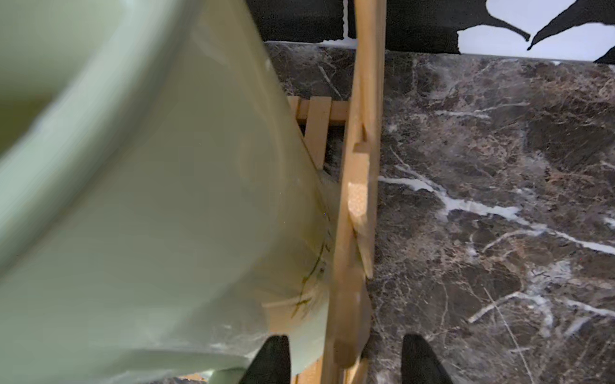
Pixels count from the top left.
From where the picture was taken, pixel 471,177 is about 25.2 cm away.
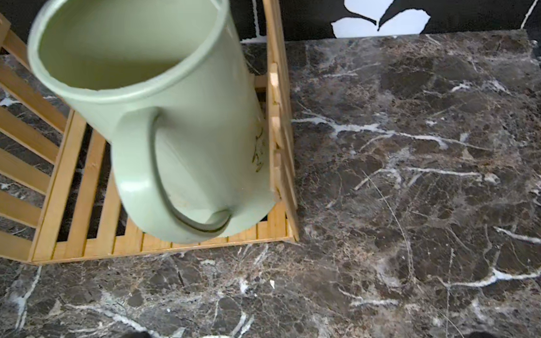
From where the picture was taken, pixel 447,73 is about 41.6 cm away.
